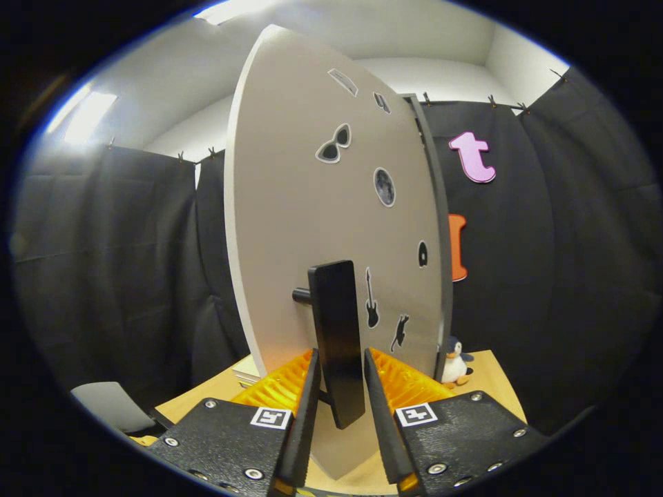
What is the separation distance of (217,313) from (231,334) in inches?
5.76

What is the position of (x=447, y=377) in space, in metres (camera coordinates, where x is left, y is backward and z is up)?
(-0.371, -0.540, -0.469)

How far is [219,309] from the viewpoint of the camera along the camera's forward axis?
1042 mm

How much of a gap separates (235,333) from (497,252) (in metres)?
1.256

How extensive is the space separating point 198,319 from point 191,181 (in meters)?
0.914

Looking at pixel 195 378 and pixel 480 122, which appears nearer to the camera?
pixel 480 122

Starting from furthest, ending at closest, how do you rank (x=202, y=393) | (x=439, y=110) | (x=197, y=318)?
(x=197, y=318), (x=439, y=110), (x=202, y=393)

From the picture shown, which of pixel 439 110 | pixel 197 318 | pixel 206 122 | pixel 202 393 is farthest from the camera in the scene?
pixel 206 122

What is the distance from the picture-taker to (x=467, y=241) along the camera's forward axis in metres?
0.732

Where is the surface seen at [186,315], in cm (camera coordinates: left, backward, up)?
(77.3, -97.7, -39.5)

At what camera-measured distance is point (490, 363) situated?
0.569 meters

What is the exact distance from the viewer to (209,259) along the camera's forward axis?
1.061 meters

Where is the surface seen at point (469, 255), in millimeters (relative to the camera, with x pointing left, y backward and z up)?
(-514, -731, -26)

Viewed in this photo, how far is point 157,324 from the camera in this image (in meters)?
0.811

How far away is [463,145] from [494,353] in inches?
39.21

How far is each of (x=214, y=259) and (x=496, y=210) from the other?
128.8cm

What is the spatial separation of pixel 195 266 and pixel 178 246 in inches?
6.31

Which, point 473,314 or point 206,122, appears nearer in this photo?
point 473,314

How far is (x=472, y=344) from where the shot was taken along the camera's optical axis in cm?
72.5

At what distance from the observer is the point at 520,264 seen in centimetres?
64.3

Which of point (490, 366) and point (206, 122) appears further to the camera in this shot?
point (206, 122)

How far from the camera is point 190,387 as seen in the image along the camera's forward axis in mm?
848

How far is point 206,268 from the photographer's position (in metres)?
1.075
